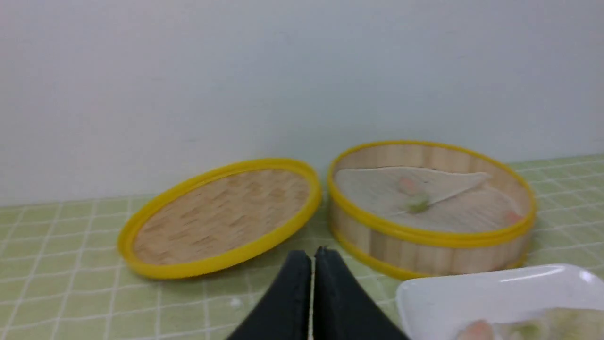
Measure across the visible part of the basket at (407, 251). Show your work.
Actual size ≈ 24.7 cm
Edge pixels: (329, 213), (535, 203)
Size in pixels = √((535 − 329)² + (213 − 203)²) = 206 px
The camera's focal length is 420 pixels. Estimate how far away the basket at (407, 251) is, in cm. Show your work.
Depth = focal length × actual size / size in pixels = 420 × 24.7 / 206 = 50.4 cm
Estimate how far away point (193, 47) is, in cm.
56.4
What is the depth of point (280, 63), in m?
0.598
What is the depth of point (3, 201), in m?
0.612
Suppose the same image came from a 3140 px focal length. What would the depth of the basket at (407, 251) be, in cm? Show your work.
Depth = focal length × actual size / size in pixels = 3140 × 24.7 / 206 = 376.5 cm
